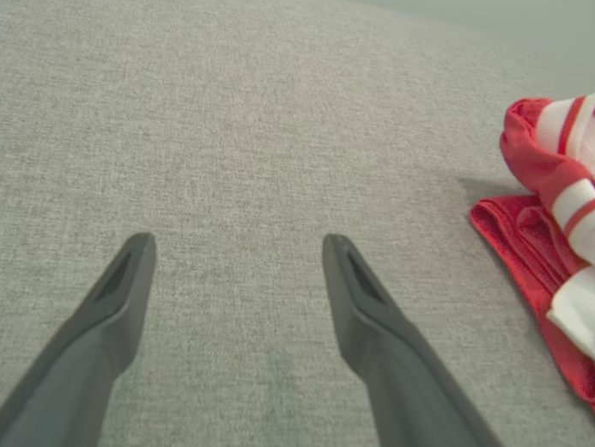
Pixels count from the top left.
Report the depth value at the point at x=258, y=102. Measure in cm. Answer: 21.2 cm
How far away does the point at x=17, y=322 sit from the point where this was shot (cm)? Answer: 11.2 cm
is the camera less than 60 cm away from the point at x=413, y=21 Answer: yes
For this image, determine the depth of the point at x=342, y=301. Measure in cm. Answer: 9.0 cm
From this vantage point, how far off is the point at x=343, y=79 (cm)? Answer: 25.3 cm
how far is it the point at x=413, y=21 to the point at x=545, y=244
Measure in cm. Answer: 26.9 cm
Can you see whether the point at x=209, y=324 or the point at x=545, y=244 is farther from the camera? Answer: the point at x=545, y=244
